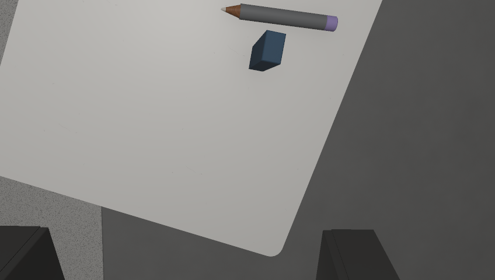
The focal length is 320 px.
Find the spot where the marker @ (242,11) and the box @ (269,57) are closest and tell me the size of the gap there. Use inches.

1.1 in.

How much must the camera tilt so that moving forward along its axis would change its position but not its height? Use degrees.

79°.

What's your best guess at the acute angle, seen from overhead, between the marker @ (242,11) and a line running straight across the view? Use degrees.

6°.

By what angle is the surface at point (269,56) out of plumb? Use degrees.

90°.

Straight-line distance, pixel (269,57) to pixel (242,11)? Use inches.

4.4 in.

